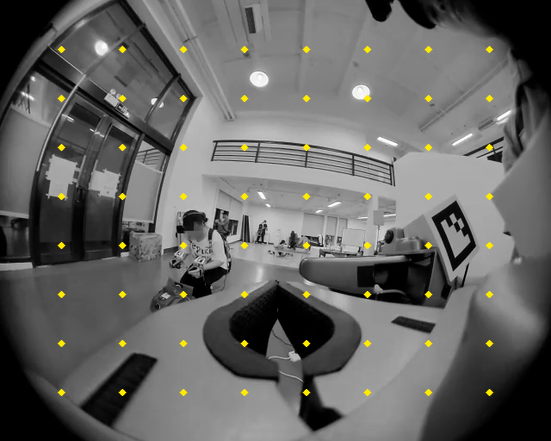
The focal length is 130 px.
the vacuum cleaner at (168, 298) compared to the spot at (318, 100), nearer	the vacuum cleaner at (168, 298)
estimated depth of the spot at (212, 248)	1.30 m
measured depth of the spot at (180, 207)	3.07 m
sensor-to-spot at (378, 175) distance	3.62 m
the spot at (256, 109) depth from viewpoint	3.88 m
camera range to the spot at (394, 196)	3.36 m
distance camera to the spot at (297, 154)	3.82 m
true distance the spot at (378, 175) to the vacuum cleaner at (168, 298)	5.58 m
